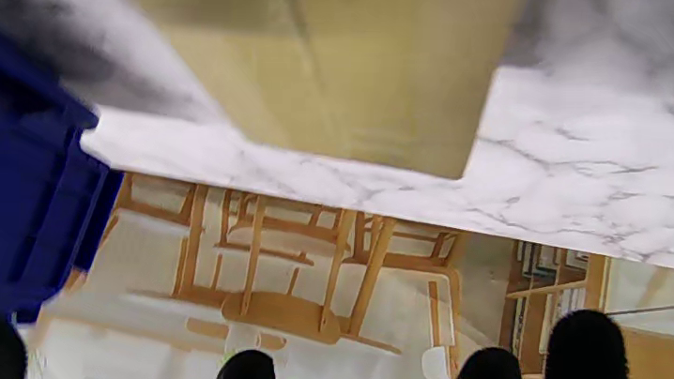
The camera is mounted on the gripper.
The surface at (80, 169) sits 28.0 centimeters from the camera.
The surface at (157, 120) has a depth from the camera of 34.4 centimeters.
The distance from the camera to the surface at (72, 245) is 28.2 centimeters.
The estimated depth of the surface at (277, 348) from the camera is 70.6 centimeters.
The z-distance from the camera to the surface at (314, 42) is 11.7 centimeters.
